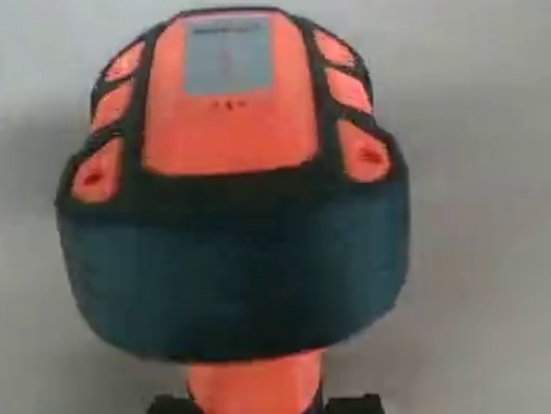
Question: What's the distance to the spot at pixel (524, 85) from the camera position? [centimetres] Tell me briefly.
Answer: 19.3 cm from the camera.

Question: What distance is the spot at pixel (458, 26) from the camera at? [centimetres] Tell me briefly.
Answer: The spot at pixel (458, 26) sits about 18.5 cm away.

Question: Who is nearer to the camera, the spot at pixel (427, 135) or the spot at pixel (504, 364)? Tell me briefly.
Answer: Going with the spot at pixel (427, 135).

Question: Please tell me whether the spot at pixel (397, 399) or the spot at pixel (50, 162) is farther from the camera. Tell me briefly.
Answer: The spot at pixel (397, 399), I'd say.

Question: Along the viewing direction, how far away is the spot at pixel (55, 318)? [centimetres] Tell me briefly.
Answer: I'd estimate 19.6 cm.

